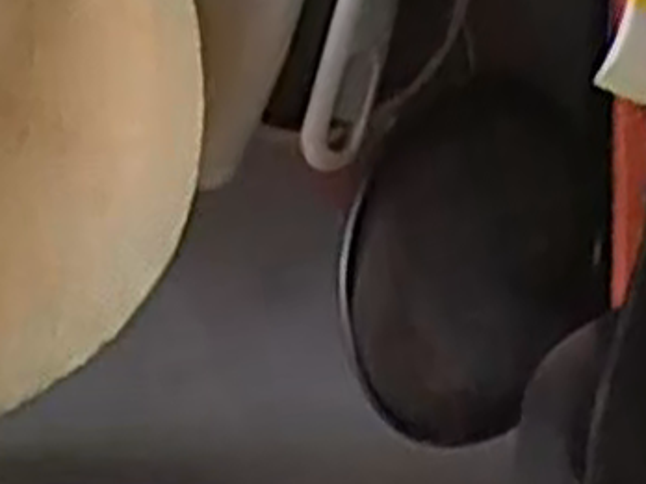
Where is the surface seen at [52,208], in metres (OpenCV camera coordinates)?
(-0.086, -0.011, 0.474)

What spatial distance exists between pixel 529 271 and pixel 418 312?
0.262ft

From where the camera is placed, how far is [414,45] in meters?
0.533

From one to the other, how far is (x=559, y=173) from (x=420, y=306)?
0.158m

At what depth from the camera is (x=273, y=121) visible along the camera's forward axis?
1.737 feet

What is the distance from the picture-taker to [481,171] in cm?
63.7

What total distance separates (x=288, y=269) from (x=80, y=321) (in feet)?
0.753

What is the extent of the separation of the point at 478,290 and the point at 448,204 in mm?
38

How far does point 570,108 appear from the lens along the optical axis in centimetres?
68.7

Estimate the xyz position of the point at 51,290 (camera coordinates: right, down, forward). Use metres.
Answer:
(-0.086, 0.015, 0.473)

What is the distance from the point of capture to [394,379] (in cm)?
55.2

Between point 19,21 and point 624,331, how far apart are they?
25.8cm

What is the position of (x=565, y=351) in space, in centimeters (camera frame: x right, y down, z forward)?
(9.7, 4.4, 58.9)

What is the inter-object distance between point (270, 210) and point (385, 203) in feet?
0.328

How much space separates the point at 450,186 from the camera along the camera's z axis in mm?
613

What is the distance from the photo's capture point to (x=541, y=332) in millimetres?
603

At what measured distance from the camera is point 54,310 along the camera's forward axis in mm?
474

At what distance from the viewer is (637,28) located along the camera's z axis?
20.60 inches
